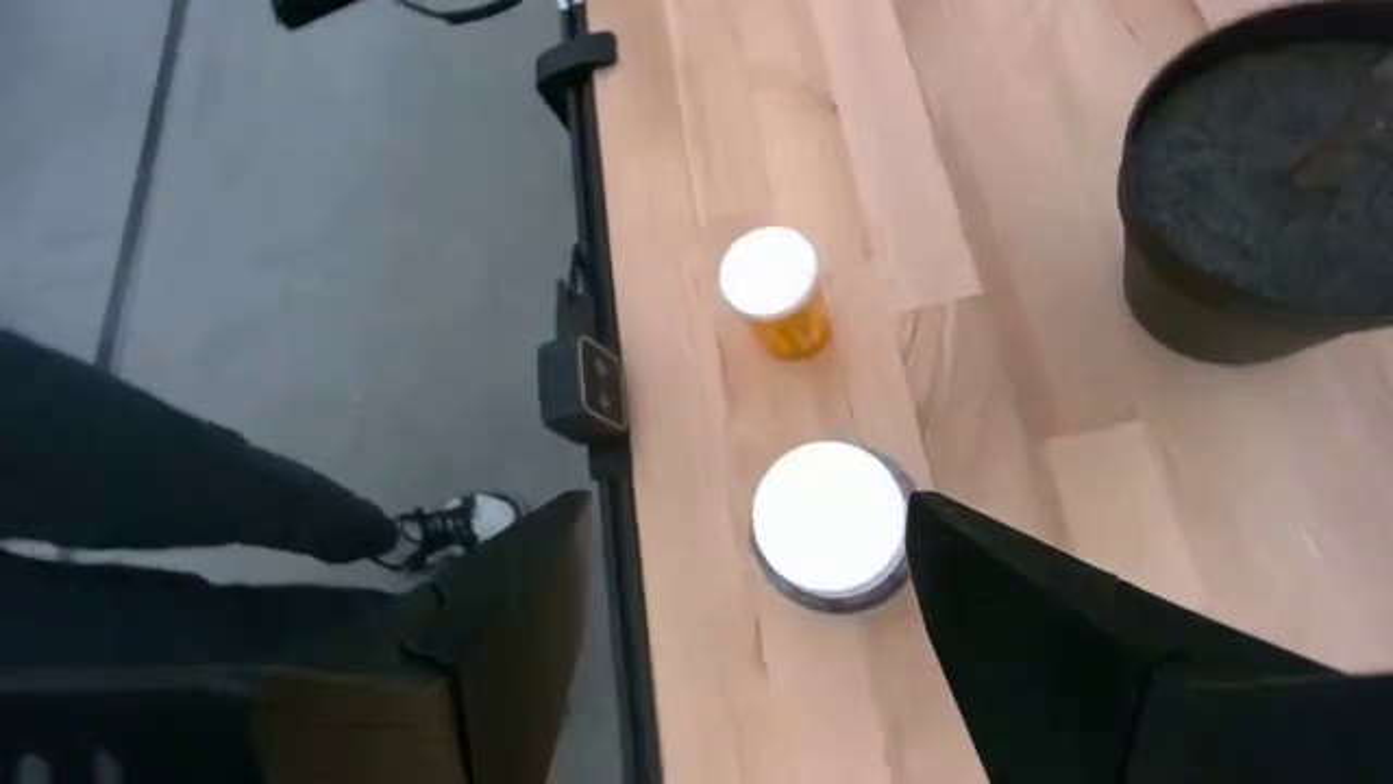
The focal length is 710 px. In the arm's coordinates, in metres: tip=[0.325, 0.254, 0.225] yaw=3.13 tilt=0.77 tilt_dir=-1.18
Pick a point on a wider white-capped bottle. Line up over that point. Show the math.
Wider white-capped bottle: pixel (828, 523)
Where the gripper would land: (869, 580)
Offset right in the image: about -0.012 m
Offset up in the image: about 0.018 m
Image right, in the arm's axes = (cos(yaw), sin(yaw)) = (cos(3.13), sin(3.13)) = (-1.000, 0.012)
Image up, in the arm's axes = (-sin(yaw), cos(yaw)) = (-0.012, -1.000)
Move = offset right * image right + offset up * image up = -0.012 * (-1.000, 0.012) + 0.018 * (-0.012, -1.000) = (0.012, -0.018) m
New position = tip + move = (0.325, 0.254) + (0.012, -0.018) = (0.337, 0.236) m
Length of the move = sqrt(0.012^2 + (-0.018)^2) = 0.022 m
Lined up already (within 0.02 m)? 0.022 >= 0.02, so no
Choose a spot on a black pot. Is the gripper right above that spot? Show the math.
Black pot: pixel (1263, 199)
Where the gripper would land: (869, 580)
Offset right in the image: about 0.141 m
Offset up in the image: about 0.127 m
Image right, in the arm's axes = (cos(yaw), sin(yaw)) = (cos(3.13), sin(3.13)) = (-1.000, 0.012)
Image up, in the arm's axes = (-sin(yaw), cos(yaw)) = (-0.012, -1.000)
Move = offset right * image right + offset up * image up = 0.141 * (-1.000, 0.012) + 0.127 * (-0.012, -1.000) = (-0.143, -0.125) m
New position = tip + move = (0.325, 0.254) + (-0.143, -0.125) = (0.182, 0.129) m
Length of the move = sqrt((-0.143)^2 + (-0.125)^2) = 0.190 m
Lined up (within 0.02 m)? 0.190 >= 0.02, so no
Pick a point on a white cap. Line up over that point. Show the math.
White cap: pixel (773, 288)
Where the gripper would land: (869, 580)
Offset right in the image: about -0.038 m
Offset up in the image: about 0.132 m
Image right, in the arm's axes = (cos(yaw), sin(yaw)) = (cos(3.13), sin(3.13)) = (-1.000, 0.012)
Image up, in the arm's axes = (-sin(yaw), cos(yaw)) = (-0.012, -1.000)
Move = offset right * image right + offset up * image up = -0.038 * (-1.000, 0.012) + 0.132 * (-0.012, -1.000) = (0.036, -0.132) m
New position = tip + move = (0.325, 0.254) + (0.036, -0.132) = (0.361, 0.122) m
Length of the move = sqrt(0.036^2 + (-0.132)^2) = 0.137 m
Lined up already (within 0.02 m)? 0.137 >= 0.02, so no
